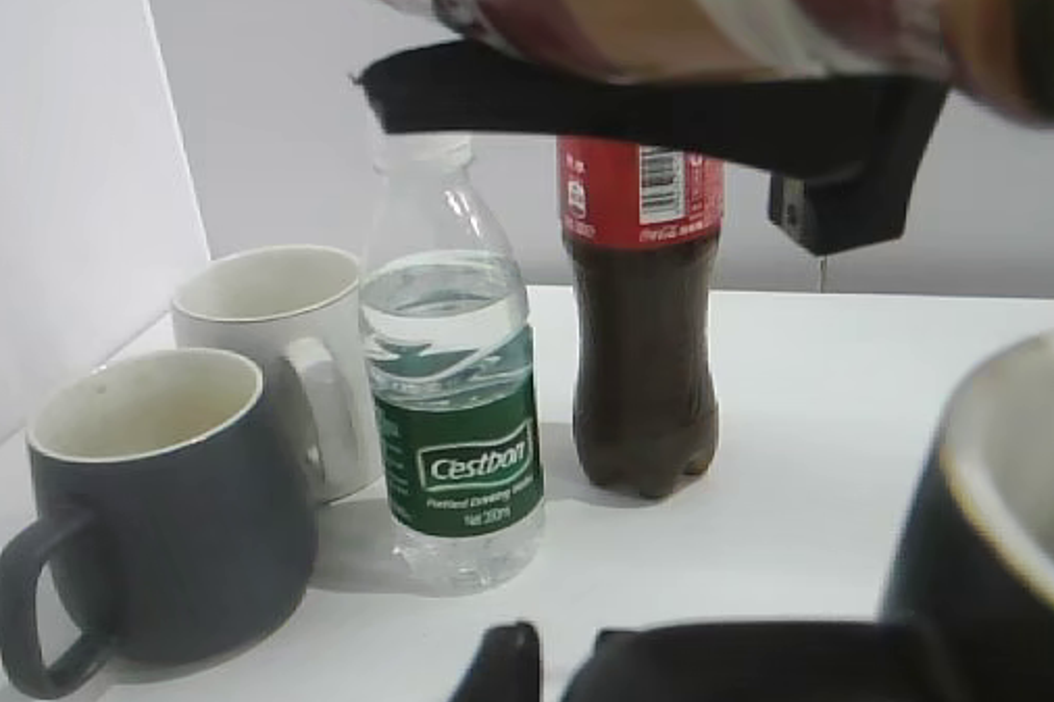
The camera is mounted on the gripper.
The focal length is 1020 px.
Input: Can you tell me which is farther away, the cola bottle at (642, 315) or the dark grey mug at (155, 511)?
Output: the cola bottle
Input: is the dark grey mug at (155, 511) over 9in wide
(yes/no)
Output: no
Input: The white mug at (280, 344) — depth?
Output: roughly 16.0in
